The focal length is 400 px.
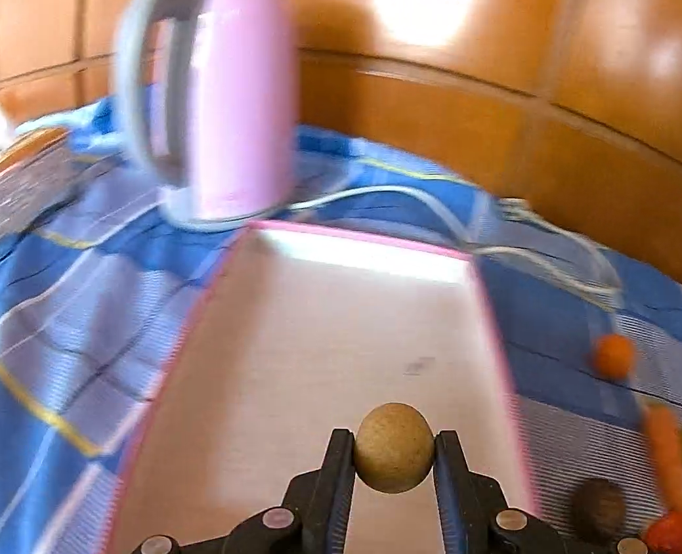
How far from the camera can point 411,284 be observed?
0.324 meters

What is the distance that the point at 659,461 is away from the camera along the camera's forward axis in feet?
0.633

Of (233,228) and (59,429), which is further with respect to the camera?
(233,228)

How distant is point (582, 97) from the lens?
39.7 cm

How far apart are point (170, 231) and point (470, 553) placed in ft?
1.226

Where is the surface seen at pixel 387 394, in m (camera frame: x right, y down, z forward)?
(0.027, 0.070, 0.233)

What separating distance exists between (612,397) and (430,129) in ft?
1.240

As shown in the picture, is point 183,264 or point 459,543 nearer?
point 459,543

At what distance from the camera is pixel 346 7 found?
0.428 metres

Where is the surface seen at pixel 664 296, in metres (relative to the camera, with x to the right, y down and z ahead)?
(0.402, 0.009, 0.387)

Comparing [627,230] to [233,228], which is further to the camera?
[627,230]

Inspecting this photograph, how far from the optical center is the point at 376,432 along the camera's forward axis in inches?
4.09

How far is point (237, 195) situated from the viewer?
357 mm

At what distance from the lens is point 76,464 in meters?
0.164

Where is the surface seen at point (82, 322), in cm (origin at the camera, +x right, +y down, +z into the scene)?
(-19.4, 2.6, 25.5)

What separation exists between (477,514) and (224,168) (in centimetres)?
33.3

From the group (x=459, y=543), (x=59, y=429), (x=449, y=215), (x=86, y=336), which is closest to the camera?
(x=459, y=543)

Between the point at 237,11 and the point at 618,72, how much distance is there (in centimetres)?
42.4

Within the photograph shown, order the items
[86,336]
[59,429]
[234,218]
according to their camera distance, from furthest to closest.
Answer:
[234,218]
[86,336]
[59,429]

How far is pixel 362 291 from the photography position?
0.310 metres

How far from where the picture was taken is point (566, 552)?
5.5 centimetres

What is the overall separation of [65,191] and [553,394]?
1.853ft

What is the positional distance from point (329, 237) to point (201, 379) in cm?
15.8
